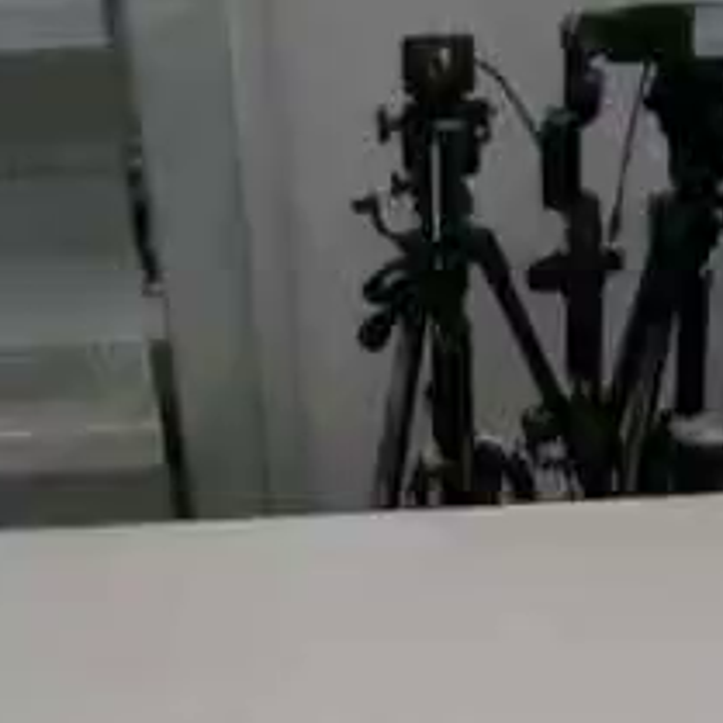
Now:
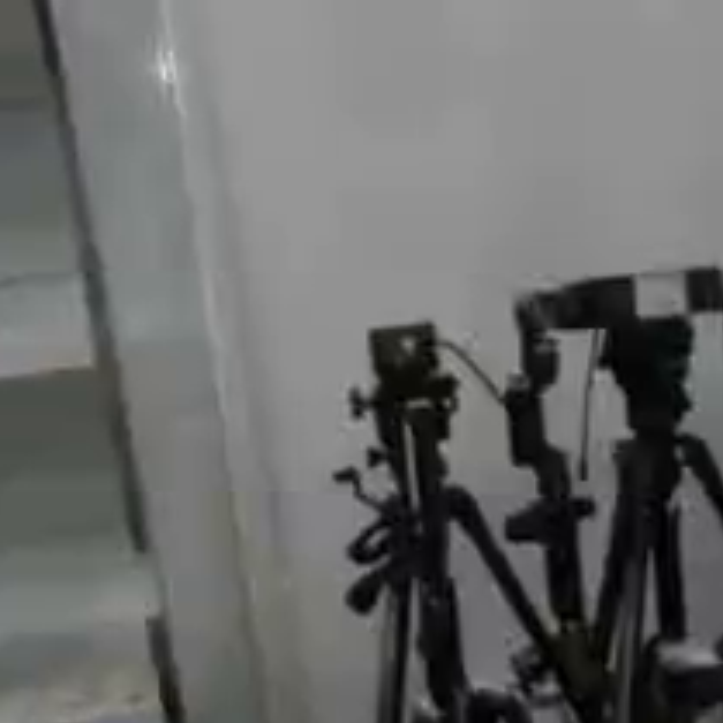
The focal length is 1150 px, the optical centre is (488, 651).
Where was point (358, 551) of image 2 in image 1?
[371, 290]
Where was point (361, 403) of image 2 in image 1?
[388, 122]
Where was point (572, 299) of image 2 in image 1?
[625, 27]
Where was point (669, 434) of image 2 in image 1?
[711, 191]
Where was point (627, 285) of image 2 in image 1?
[686, 18]
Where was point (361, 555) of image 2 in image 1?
[375, 294]
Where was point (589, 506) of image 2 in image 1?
[618, 262]
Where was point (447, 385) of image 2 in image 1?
[482, 111]
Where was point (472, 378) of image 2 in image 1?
[508, 106]
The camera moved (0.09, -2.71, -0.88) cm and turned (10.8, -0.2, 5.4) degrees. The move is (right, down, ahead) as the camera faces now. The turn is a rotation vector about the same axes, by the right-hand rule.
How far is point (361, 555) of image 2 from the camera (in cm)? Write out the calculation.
Match in image 1: (375, 294)
Lens distortion: small
With the camera's turn undone = (375, 294) rotated by (-10.8, 0.2, -5.4) degrees = (361, 532)
Shift in y = 532 − 555 = -23 px
Pixels from centre = 532 − 651 = -119 px
Depth = (focal length × move down − pixels from centre × move ahead) / shift = (1150 × (-2.71) − (-119) × (-0.88)) / (-23) = (-3116.5 − 104.72) / (-23) = -3221.22 / (-23) = 140.1 cm
